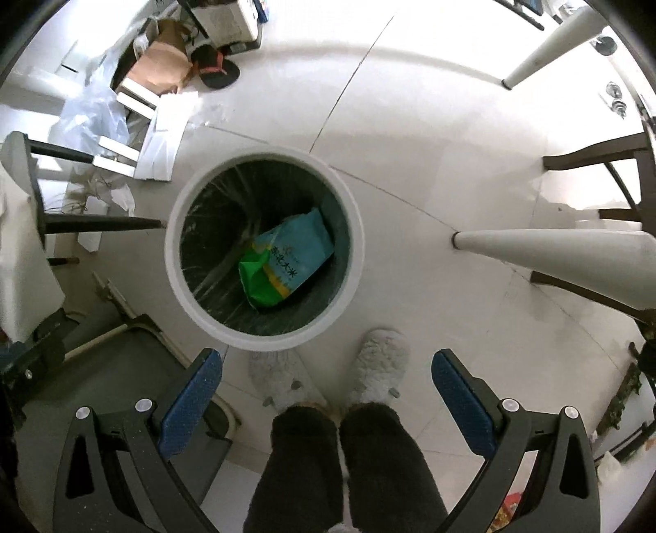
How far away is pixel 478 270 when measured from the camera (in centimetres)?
52.1

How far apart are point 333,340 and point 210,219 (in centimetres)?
36.4

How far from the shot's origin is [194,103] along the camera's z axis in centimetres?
47.9

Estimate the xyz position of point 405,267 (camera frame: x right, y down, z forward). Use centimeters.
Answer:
(17.0, -2.4, 52.7)

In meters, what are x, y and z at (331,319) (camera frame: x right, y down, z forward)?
(0.007, 0.046, 0.283)

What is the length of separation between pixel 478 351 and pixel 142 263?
91.3 cm

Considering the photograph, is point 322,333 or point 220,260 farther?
point 322,333

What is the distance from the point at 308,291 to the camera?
38.6 centimetres

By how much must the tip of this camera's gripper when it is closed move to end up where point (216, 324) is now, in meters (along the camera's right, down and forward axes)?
(-0.140, 0.021, 0.168)

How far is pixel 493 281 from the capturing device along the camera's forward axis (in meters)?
0.523

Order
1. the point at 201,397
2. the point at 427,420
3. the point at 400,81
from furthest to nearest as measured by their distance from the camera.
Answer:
the point at 427,420
the point at 400,81
the point at 201,397

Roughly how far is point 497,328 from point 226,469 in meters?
0.817

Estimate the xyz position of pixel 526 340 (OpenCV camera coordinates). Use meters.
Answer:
(0.576, 0.179, 0.542)

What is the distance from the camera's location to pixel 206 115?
48.9cm

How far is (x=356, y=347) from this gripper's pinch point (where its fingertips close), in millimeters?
446

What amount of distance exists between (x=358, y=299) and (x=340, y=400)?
25.9 cm

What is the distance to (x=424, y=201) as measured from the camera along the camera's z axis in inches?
19.88

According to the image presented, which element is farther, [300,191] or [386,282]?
[386,282]

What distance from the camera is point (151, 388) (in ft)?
1.429

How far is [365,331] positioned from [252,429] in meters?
0.429

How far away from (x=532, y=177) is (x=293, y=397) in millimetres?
817

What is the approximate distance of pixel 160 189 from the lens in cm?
52.0

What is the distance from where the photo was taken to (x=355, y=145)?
494mm

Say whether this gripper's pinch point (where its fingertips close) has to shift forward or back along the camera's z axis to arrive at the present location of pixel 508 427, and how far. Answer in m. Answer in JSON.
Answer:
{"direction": "back", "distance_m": 0.078}

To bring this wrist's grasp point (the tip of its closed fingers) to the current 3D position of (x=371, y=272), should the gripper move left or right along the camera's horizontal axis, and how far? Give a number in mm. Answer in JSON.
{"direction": "right", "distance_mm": 95}

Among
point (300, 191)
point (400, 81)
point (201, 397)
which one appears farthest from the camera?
point (400, 81)
